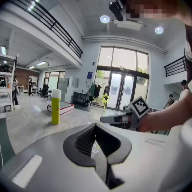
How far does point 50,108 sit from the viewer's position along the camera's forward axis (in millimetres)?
453

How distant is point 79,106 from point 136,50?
5.572 m

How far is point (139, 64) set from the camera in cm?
305.3

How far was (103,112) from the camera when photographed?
9.731ft

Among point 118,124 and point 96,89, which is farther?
point 96,89

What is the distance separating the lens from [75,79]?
11.141 feet

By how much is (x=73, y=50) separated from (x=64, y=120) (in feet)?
12.849

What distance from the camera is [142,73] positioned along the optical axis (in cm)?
298.8

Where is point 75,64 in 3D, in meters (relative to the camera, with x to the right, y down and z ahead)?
(-1.258, -1.884, 3.066)

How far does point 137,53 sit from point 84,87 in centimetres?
458.7

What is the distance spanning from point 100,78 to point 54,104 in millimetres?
3605

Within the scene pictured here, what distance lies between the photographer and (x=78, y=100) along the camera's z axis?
368.8 centimetres

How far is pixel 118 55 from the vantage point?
131.23 inches

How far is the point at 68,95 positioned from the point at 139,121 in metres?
3.670

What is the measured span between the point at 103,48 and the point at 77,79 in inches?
119.94

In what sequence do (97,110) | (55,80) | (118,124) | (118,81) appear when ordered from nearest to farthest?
(118,124), (97,110), (118,81), (55,80)

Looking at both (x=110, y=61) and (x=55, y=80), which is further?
(x=55, y=80)

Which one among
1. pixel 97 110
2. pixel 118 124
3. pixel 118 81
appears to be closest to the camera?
pixel 118 124

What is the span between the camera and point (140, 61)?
9.855 feet

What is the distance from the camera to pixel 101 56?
3567 millimetres

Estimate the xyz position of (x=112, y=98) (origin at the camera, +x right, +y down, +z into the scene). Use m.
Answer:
(1.077, 0.183, 3.573)

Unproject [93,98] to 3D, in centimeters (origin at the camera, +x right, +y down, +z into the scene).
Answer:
(-12.8, 15.2, 349.9)
